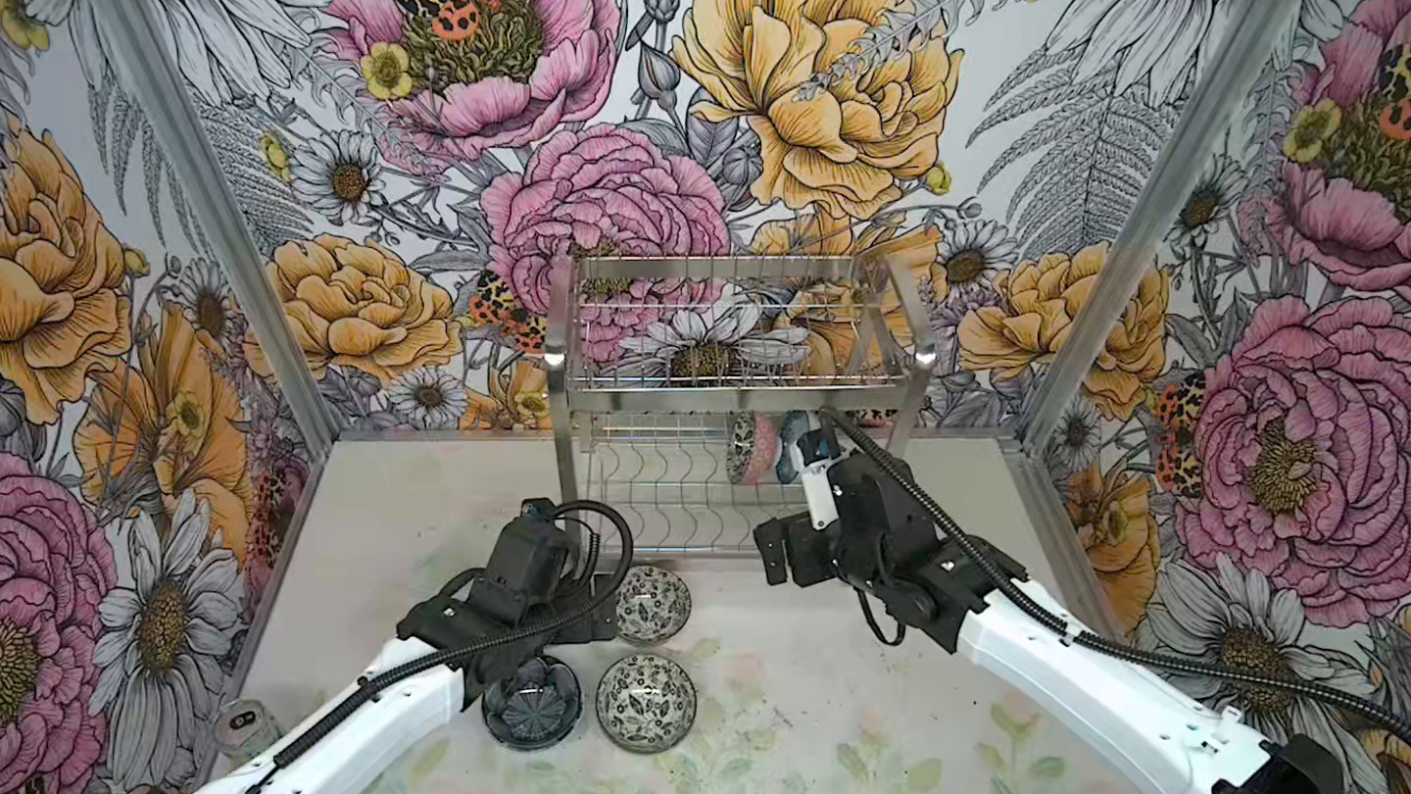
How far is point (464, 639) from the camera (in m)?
0.567
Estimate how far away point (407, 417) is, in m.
1.242
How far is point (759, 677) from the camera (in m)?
0.963
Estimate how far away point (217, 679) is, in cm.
96.2
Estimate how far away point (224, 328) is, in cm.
97.8
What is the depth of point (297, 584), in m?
1.040
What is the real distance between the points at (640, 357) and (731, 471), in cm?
22.6
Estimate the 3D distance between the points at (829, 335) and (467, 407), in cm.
59.0
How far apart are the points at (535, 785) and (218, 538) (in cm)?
51.7
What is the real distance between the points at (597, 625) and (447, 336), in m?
0.574
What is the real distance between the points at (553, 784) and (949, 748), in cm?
47.9
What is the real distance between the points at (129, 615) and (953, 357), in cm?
115.5
